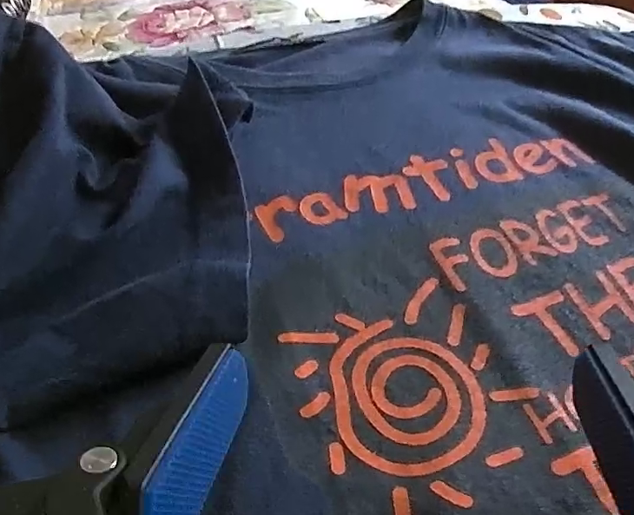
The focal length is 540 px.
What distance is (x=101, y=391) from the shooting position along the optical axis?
16.3cm

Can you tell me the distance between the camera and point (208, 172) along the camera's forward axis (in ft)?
0.738

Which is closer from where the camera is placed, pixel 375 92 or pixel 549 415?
pixel 549 415

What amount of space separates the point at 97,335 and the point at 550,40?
341 mm

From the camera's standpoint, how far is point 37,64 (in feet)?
0.697

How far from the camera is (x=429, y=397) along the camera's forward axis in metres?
0.166

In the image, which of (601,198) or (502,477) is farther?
(601,198)

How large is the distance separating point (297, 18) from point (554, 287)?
0.922m

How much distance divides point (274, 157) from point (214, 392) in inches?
6.34

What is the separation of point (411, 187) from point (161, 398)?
13.8 cm

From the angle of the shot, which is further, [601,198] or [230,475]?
[601,198]

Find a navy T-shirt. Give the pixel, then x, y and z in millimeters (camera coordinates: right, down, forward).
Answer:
(423, 173), at (48, -38, 240)

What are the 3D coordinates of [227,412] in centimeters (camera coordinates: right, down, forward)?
(-1.9, 3.2, 10.8)

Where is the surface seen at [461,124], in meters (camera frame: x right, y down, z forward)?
(0.074, -0.069, 0.267)

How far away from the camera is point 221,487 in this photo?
0.478 ft

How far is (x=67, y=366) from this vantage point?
164mm

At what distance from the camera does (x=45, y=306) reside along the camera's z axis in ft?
0.592

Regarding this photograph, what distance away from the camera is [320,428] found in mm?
160
